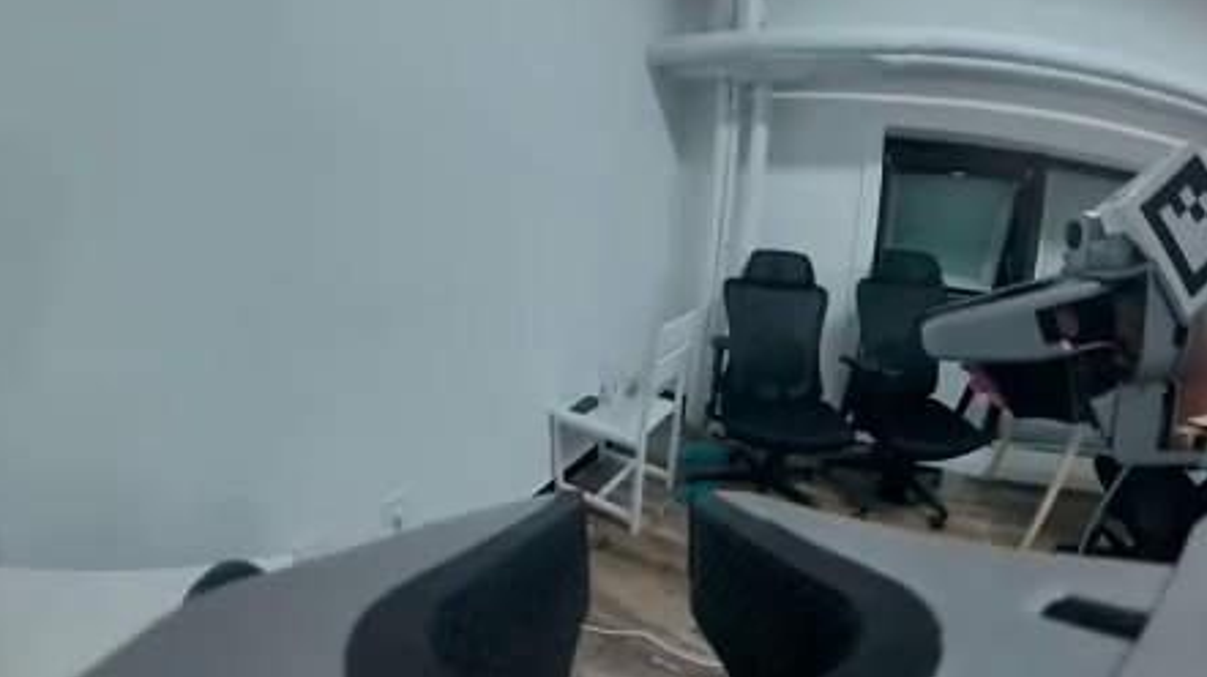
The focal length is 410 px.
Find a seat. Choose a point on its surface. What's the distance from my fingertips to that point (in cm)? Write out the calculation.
Where the fingertips would meet: pixel (668, 487), depth ≈ 11.0 cm
Seat: pixel (771, 410), depth ≈ 169.7 cm
Ahead = object depth - fingertip depth = 169.7 - 11.0 = 158.7 cm
Right of the fingertips ≈ 56.0 cm
Down from the fingertips ≈ 43.3 cm
Straight-line distance = √(ahead² + right² + down²) = √(158.7² + 56.0² + 43.3²) = 173.8 cm
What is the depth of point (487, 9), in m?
1.03
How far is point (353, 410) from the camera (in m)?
0.89
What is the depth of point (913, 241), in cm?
229.9
